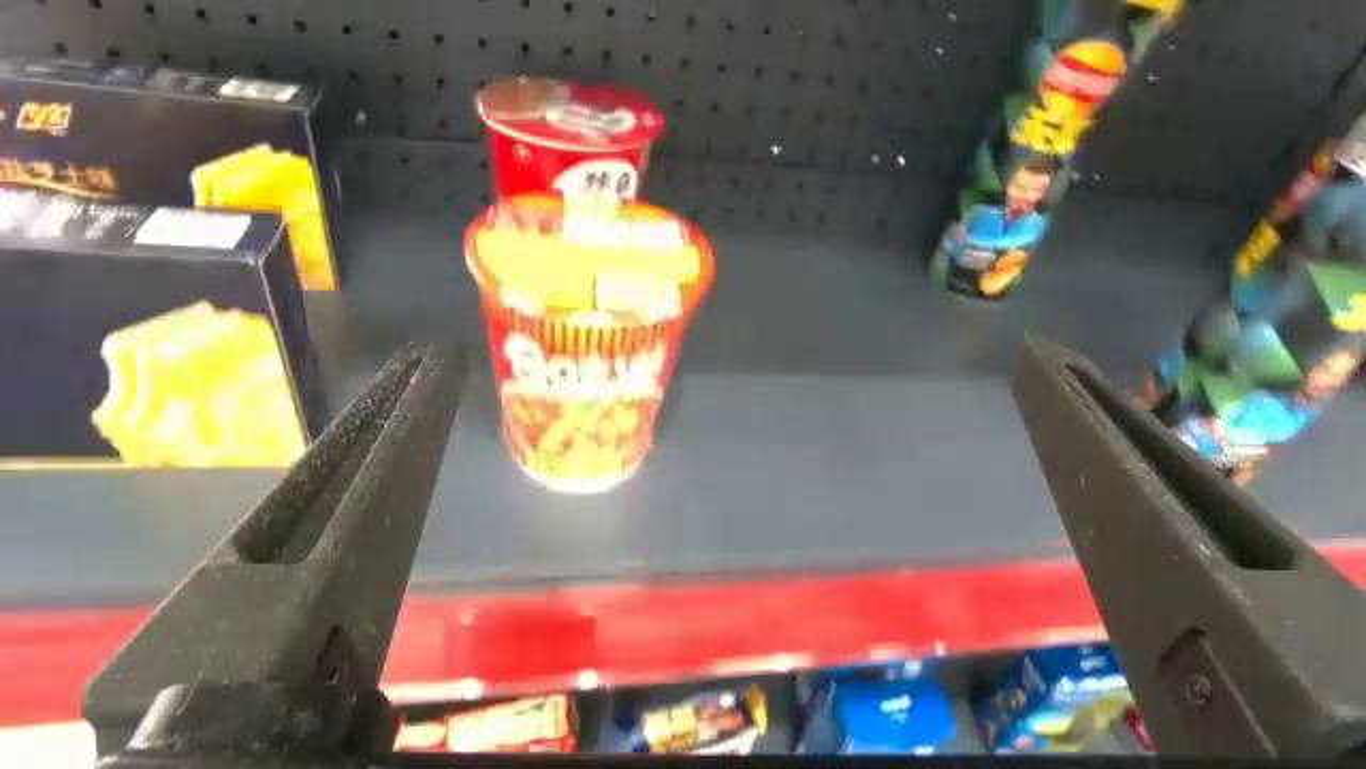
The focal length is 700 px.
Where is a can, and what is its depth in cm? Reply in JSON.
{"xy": [577, 131], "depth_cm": 34.5}
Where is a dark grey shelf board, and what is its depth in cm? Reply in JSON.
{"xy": [842, 460], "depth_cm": 34.3}
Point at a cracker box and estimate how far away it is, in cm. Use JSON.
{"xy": [159, 372], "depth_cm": 25.1}
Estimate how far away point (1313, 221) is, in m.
0.305
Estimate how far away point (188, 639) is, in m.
0.068
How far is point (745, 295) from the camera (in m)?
0.445
